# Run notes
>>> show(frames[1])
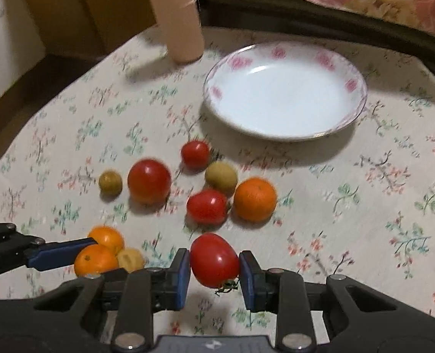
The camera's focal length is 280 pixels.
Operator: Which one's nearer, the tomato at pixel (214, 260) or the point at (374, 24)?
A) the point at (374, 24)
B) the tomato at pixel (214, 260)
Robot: B
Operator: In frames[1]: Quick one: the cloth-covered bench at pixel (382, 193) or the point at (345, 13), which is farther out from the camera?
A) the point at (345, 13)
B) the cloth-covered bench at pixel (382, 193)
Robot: A
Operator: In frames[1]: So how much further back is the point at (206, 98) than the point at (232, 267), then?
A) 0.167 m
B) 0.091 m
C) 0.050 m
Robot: A
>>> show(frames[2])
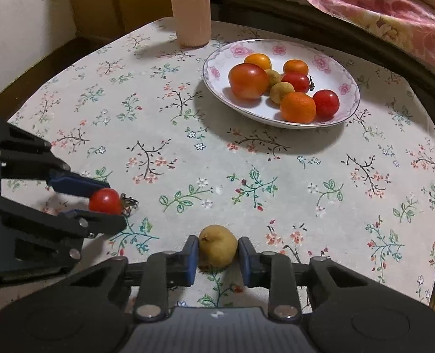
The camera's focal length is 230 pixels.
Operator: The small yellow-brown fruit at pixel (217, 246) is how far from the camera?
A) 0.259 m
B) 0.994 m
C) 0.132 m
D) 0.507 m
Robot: C
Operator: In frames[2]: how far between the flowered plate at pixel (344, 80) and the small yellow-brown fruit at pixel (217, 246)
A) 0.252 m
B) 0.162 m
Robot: A
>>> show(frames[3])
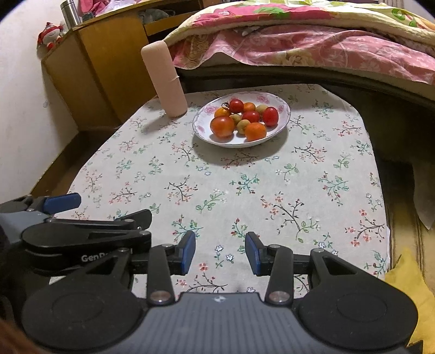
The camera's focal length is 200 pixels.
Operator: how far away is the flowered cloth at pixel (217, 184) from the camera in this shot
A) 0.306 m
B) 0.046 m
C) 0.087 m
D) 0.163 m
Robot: A
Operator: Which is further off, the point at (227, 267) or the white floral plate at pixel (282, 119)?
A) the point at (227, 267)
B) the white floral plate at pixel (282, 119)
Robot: B
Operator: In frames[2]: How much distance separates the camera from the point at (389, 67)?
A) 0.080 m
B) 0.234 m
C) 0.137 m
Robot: B
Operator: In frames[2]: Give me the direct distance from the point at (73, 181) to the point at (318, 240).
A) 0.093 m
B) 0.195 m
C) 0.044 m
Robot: B
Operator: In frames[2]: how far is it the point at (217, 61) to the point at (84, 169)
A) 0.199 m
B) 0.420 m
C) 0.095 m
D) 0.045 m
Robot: A
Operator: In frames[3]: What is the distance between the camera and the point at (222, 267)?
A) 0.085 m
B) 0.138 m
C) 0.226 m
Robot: C
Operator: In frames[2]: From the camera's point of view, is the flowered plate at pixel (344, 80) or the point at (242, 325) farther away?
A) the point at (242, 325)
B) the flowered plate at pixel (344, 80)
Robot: B
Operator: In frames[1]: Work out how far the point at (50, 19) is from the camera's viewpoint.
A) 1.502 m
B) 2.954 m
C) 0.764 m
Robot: C
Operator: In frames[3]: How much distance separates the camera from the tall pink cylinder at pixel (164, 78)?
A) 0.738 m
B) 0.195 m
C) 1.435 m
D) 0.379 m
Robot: D
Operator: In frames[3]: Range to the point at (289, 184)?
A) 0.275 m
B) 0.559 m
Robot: A
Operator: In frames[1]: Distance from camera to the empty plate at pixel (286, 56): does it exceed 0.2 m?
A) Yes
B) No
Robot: A
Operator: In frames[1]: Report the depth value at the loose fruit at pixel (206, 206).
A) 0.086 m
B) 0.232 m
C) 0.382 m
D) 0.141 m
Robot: B
